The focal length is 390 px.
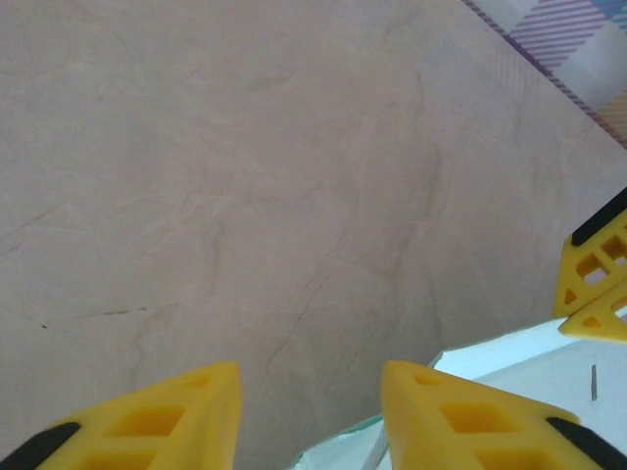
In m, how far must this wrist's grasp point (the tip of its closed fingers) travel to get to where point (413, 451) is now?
0.03

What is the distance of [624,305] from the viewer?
0.15m

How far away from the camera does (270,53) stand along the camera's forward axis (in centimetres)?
30.3

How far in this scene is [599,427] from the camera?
0.21 meters

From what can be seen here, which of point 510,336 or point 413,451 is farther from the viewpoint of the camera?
point 510,336

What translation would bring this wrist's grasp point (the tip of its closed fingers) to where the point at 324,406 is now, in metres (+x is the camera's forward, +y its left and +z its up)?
(0.095, -0.007, -0.049)

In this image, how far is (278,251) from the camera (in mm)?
220

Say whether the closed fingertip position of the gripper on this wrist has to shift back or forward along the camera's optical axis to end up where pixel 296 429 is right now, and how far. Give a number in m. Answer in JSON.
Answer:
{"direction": "forward", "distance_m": 0.085}

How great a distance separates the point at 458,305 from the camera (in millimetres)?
257

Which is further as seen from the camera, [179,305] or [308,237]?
[308,237]

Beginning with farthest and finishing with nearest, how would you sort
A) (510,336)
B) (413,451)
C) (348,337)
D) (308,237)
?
(308,237)
(348,337)
(510,336)
(413,451)

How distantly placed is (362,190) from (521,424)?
0.718 feet

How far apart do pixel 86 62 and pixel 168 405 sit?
0.23 meters

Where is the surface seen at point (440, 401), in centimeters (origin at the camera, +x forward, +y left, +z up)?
(7.0, -2.4, -3.0)

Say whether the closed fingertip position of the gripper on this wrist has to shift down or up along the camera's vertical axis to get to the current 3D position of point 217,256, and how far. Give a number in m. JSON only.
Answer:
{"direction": "up", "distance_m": 0.025}

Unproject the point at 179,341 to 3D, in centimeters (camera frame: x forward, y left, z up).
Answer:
(17.6, 5.9, -4.8)

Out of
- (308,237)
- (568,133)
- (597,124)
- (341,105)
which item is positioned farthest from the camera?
(597,124)

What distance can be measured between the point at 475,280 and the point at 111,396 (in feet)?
0.77

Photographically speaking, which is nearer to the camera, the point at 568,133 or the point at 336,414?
the point at 336,414

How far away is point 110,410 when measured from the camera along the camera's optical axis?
2.64 inches

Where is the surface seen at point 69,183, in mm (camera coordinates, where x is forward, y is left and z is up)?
(189, 119, 26)

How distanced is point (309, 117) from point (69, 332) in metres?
0.21

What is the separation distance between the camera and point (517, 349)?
0.16 meters

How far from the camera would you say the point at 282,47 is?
31.4cm

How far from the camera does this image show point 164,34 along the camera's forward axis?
0.869ft

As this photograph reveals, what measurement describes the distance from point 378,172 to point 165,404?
244 mm

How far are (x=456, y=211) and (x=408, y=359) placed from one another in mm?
137
